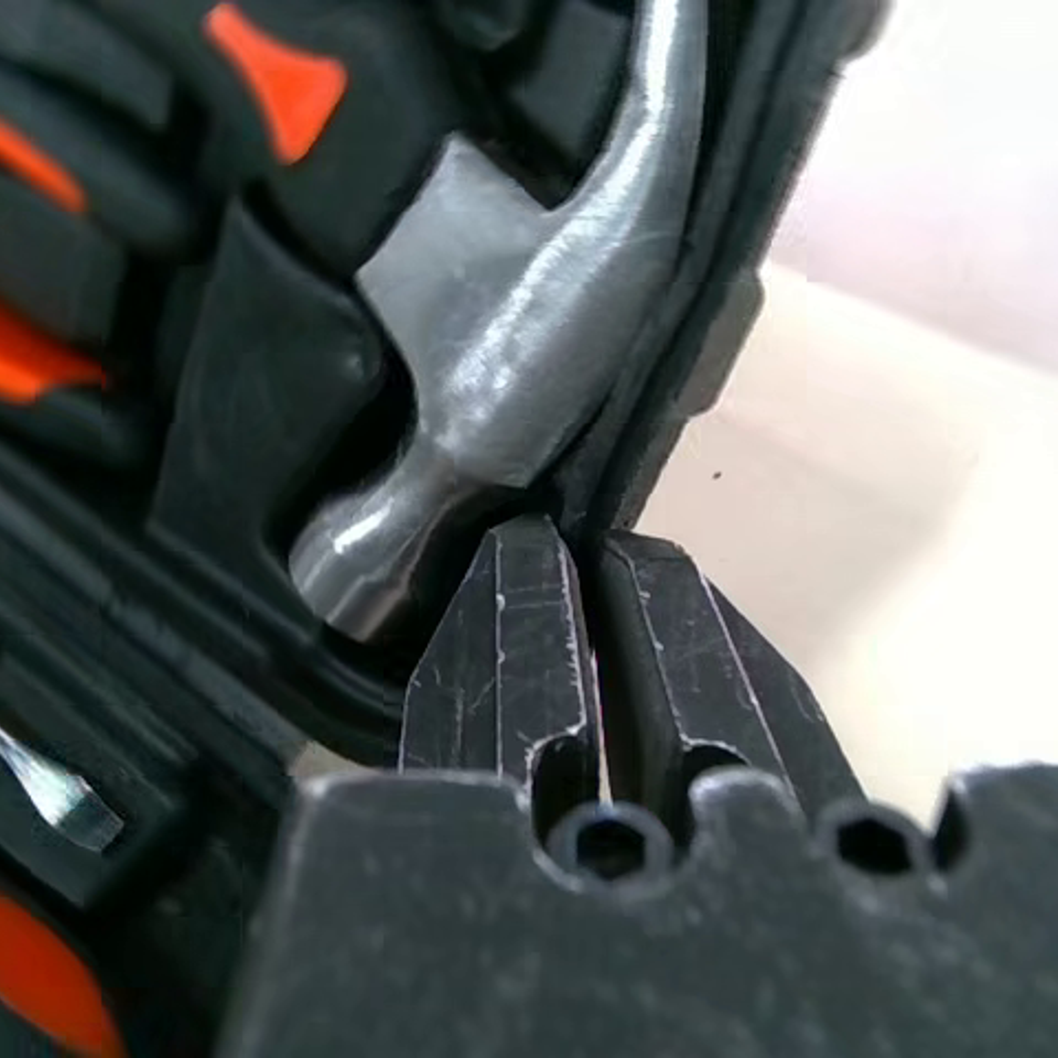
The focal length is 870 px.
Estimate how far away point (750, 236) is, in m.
0.088
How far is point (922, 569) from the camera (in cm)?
17.2
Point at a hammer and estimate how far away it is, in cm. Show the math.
Location: (512, 303)
Edge pixels: (394, 230), (615, 378)
Size in pixels = √((615 − 394)² + (378 − 230)²) = 266 px
Real size ≈ 3.0 cm
Distance from the camera = focal length × real size ÷ size in pixels = 870 × 3.0 ÷ 266 = 9.8 cm
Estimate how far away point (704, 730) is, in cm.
6.4
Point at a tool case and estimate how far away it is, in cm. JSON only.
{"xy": [106, 594], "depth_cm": 12.8}
